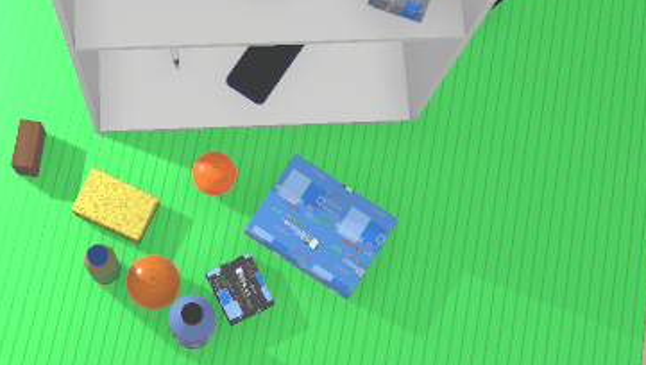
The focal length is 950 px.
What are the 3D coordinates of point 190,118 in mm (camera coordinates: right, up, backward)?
(-206, 99, -1473)

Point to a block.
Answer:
(29, 147)

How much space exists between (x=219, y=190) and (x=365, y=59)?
327 mm

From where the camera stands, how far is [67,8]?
1089 mm

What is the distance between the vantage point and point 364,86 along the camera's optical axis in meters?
1.52

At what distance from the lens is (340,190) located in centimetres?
143.5

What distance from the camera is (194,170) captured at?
4.639ft

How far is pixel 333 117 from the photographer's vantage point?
4.932 ft

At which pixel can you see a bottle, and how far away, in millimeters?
(192,321), 1250 millimeters

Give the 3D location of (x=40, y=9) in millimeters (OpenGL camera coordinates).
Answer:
(-450, 275, -1499)

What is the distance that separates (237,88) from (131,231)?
282 mm

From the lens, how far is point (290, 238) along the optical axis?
1405 millimetres

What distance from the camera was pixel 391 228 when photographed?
1.43 meters

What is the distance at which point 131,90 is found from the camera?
147.3 centimetres

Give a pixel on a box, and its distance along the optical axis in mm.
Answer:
[321,226], 1416 mm

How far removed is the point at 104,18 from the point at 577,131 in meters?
0.79

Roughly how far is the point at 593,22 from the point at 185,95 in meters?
0.68
